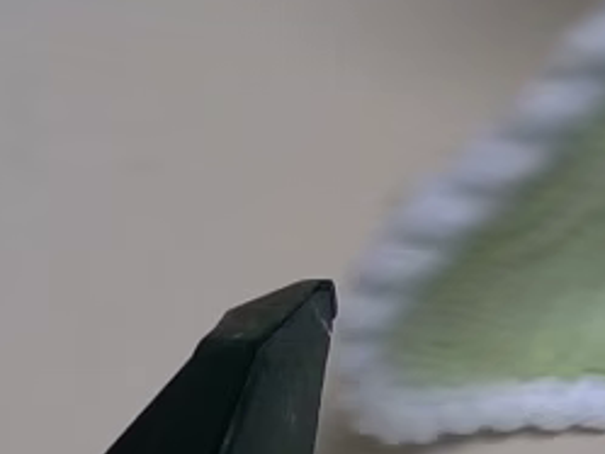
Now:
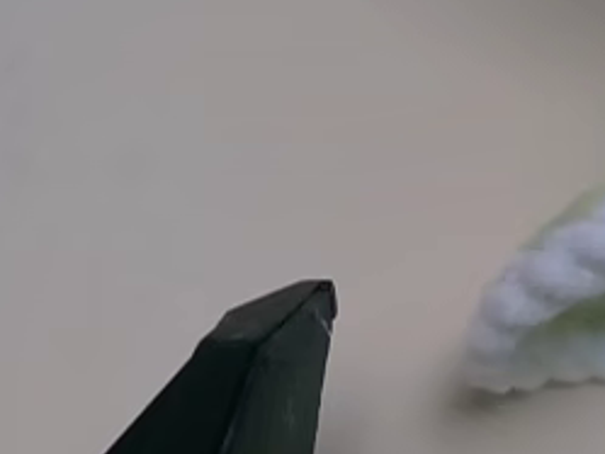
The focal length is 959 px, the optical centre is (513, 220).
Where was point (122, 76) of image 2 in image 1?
[134, 86]
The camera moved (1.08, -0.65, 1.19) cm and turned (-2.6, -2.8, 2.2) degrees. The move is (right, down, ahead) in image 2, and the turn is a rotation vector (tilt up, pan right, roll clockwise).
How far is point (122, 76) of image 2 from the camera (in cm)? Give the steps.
Same point in image 1: (134, 86)
Lens distortion: small
Without the rotation = (134, 86) rotated by (2.6, 2.8, -2.2) degrees = (179, 58)
Shift in x = 179 − 122 = 57 px
Pixels from centre = 179 − 513 = -334 px
Depth = (focal length × move right − pixels from centre × move ahead) / shift = (959 × 1.08 − (-334) × 1.19) / 57 = (1035.72 − (-397.46)) / 57 = 1433.18 / 57 = 25.1 cm
